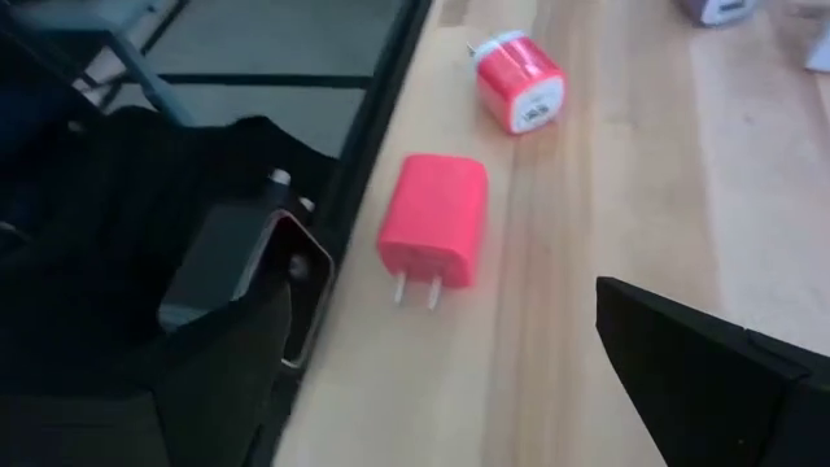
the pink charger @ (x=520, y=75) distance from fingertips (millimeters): 111
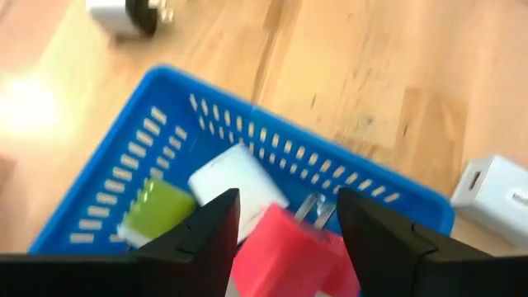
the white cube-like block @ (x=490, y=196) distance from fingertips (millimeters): 115
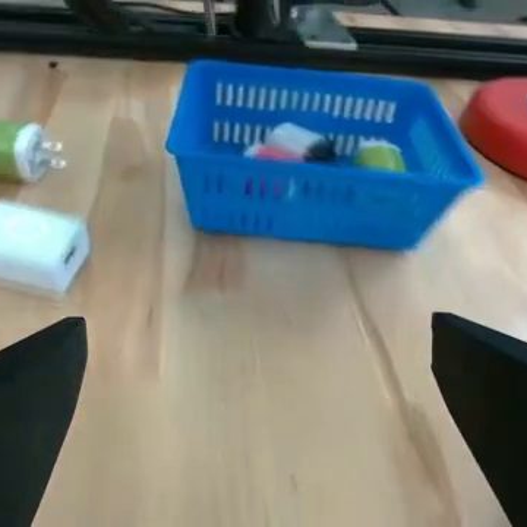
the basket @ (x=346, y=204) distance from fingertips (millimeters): 147
